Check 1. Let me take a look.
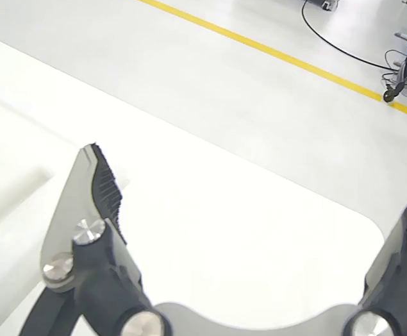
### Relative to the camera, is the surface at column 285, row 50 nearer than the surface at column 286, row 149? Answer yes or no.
no

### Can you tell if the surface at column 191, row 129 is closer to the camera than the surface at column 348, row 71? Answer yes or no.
yes

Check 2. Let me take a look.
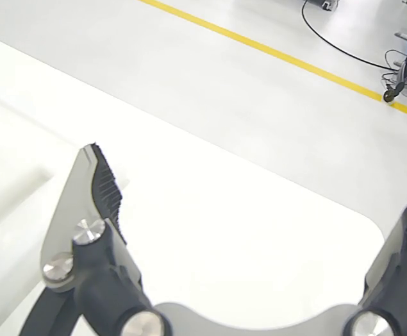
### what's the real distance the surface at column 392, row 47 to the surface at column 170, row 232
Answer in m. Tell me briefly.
approx 2.65 meters

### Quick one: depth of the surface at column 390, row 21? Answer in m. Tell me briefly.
Its depth is about 2.66 meters.

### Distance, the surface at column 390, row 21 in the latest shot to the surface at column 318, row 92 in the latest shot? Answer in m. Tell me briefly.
My estimate is 1.94 meters.

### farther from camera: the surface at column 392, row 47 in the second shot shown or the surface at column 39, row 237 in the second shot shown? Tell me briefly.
Probably the surface at column 392, row 47 in the second shot shown.

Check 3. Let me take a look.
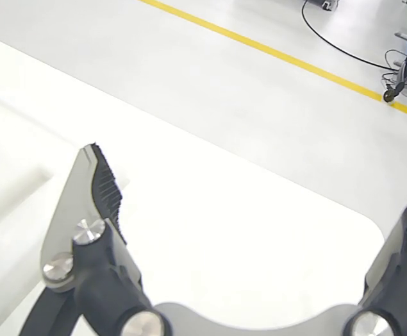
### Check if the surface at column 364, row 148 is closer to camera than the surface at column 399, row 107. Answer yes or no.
yes

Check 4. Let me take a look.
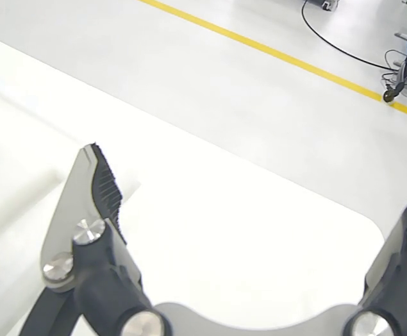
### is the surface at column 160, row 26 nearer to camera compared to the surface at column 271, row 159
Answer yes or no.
no

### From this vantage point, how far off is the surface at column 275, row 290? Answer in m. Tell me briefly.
The depth is 0.33 meters.

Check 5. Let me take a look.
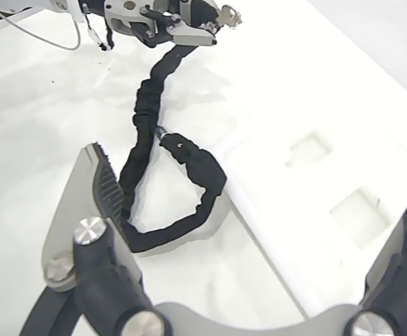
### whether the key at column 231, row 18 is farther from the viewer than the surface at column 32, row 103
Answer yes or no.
no

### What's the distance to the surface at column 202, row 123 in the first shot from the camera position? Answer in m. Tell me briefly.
Depth: 1.33 meters.

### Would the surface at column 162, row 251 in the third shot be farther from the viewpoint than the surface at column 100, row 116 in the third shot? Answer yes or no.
no

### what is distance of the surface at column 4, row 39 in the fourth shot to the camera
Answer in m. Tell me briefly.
1.56 meters or so.

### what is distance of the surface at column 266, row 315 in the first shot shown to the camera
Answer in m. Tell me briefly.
Close to 0.31 meters.

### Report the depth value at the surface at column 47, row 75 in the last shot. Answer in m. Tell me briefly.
About 0.56 meters.

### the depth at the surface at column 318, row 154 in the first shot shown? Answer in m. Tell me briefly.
I'd estimate 1.29 meters.

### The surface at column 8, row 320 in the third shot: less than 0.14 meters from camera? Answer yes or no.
no

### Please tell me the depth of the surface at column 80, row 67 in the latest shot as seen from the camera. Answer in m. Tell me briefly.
Roughly 0.55 meters from the viewpoint.

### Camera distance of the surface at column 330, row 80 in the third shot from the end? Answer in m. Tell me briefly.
Depth: 1.72 meters.

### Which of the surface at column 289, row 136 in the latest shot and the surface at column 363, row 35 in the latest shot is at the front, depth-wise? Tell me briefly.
It's the surface at column 289, row 136 in the latest shot.

